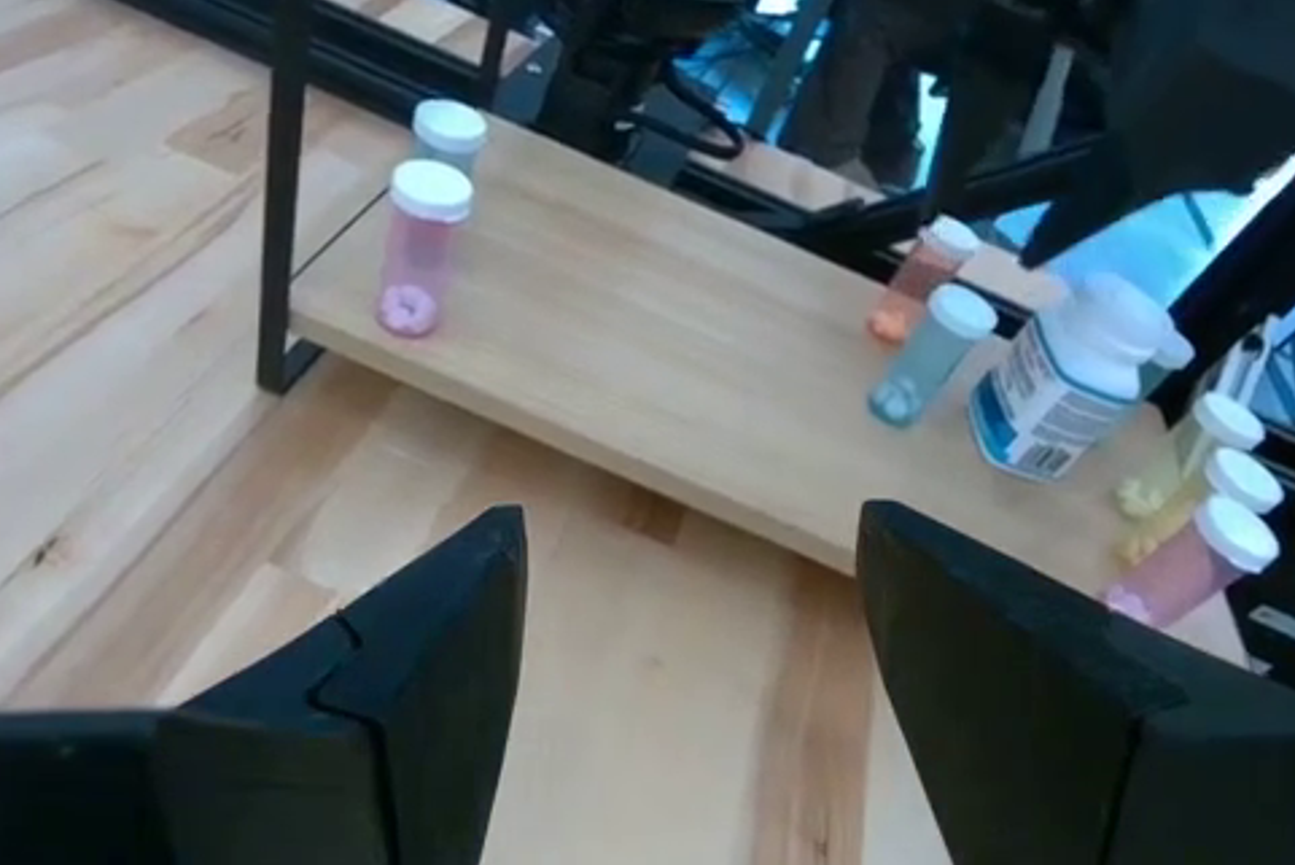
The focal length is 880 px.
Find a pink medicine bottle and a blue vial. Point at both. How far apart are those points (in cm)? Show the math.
Pink medicine bottle: at (432, 189), depth ≈ 28.8 cm
Blue vial: at (959, 324), depth ≈ 34.3 cm
Gap in the image plane ≈ 20.0 cm
Depth gap = 34.3 − 28.8 = 5.5 cm
Total distance = √(gap in the image plane² + depth gap²) = √(20.0² + 5.5²) = 20.7 cm
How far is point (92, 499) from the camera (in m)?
0.288
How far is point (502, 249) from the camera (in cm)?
38.0
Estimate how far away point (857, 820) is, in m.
0.292
